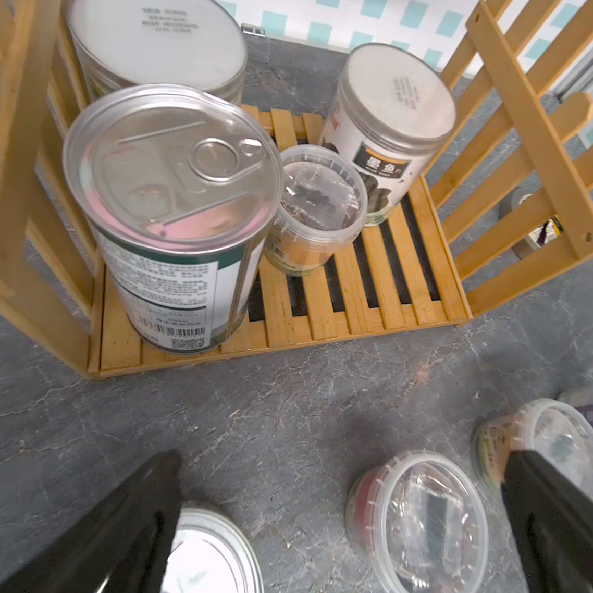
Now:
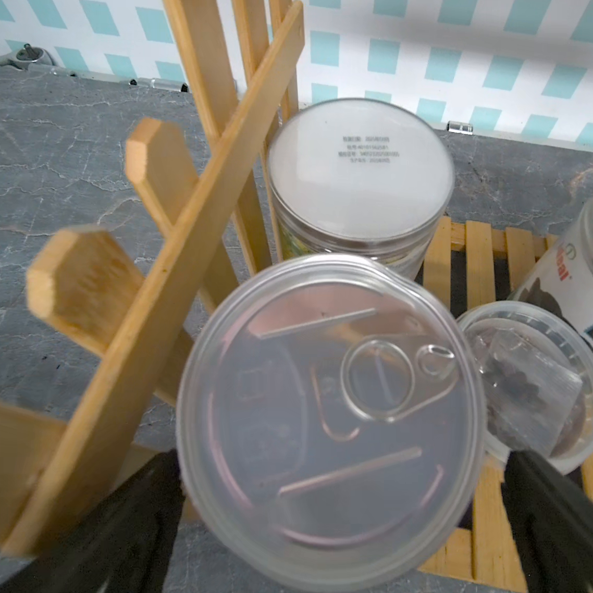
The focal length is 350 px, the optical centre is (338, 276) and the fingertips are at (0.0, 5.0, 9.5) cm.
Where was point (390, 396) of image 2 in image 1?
[224, 170]
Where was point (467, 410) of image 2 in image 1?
[272, 171]
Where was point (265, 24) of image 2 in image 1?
out of view
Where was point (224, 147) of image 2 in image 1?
out of view
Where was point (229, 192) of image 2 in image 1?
[44, 41]
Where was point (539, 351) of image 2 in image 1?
[327, 177]
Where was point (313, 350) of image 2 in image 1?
[162, 146]
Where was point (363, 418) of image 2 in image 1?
[208, 183]
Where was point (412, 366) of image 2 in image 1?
[236, 152]
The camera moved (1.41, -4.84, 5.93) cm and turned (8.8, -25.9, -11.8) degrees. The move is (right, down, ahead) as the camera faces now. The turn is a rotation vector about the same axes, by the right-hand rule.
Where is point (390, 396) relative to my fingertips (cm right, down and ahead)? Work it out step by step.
Match in image 1: (224, 170)
Lens distortion: small, but non-square pixels can throw off triangulation
Depth by eye ≈ 9.0 cm
Right of the camera ≈ 1.3 cm
Down from the camera ≈ 2.9 cm
Offset = (right, down, depth) − fingertips = (1.3, 2.9, 9.0) − (0.0, 5.0, 9.5) = (1.3, -2.1, -0.5) cm
Between the fingers? no
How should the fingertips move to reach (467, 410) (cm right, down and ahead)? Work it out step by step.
Match in image 1: (272, 171)
Lens distortion: small, but non-square pixels can throw off triangulation
Depth by eye ≈ 8.9 cm
Right of the camera ≈ 3.2 cm
Down from the camera ≈ 3.2 cm
Offset = (right, down, depth) − fingertips = (3.2, 3.2, 8.9) − (0.0, 5.0, 9.5) = (3.2, -1.8, -0.6) cm
Between the fingers? no
